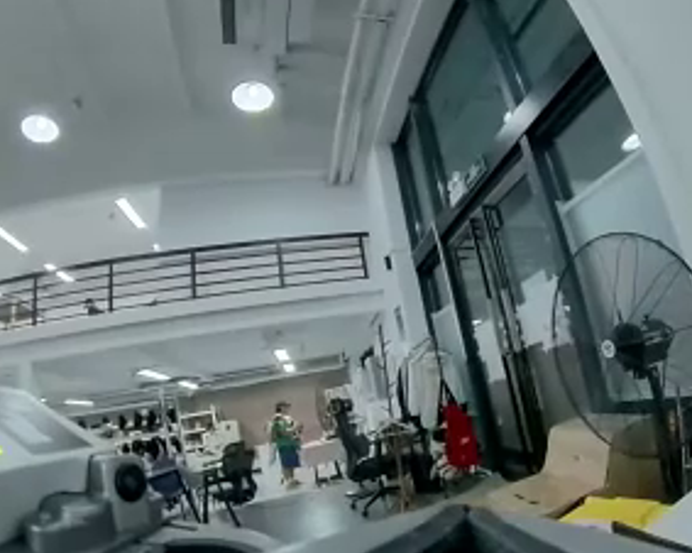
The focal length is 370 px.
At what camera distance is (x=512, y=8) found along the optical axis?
252.4cm

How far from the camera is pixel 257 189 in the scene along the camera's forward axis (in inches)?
233.06

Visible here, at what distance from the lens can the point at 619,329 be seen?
3.236 feet

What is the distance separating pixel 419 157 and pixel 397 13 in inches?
64.09

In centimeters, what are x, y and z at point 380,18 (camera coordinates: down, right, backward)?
(-271.1, 20.4, -362.1)

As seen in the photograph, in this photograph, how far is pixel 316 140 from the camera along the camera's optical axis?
18.721 feet

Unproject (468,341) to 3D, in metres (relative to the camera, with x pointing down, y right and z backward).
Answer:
(0.627, 1.177, -3.433)

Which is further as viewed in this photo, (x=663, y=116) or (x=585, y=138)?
(x=585, y=138)

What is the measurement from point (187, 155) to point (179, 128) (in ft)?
1.580

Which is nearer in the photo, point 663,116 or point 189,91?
point 663,116

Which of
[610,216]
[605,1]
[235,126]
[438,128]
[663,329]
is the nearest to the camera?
[663,329]

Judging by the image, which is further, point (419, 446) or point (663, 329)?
point (419, 446)

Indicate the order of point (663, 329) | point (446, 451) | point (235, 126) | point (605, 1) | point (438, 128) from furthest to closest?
point (235, 126) → point (438, 128) → point (446, 451) → point (605, 1) → point (663, 329)

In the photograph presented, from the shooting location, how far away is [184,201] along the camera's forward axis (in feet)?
19.126

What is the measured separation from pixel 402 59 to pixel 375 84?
0.666 m

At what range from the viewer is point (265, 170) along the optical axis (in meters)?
5.942

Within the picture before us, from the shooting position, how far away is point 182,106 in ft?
16.340

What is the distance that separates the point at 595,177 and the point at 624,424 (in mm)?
1440

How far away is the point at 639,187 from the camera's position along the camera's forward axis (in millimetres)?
1450

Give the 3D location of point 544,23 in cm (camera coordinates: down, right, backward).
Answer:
(-188.8, 126.1, -218.0)

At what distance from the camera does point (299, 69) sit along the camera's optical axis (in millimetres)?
4613

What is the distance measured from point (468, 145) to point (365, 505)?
12.224 ft

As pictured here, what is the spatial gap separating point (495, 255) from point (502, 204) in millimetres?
426
